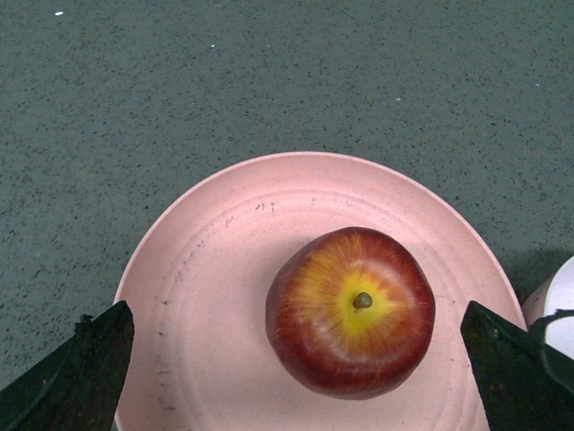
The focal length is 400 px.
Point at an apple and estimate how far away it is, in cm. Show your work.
Position in the image: (350, 302)
Endpoints: (313, 240), (388, 391)
Size in the image = √((388 − 313)² + (391 − 240)²) = 169 px
Real size ≈ 7.4 cm
Distance = focal length × real size ÷ size in the image = 400 × 7.4 ÷ 169 = 17.5 cm
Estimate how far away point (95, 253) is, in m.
0.25
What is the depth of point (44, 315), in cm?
23.5
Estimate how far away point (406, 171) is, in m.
0.29
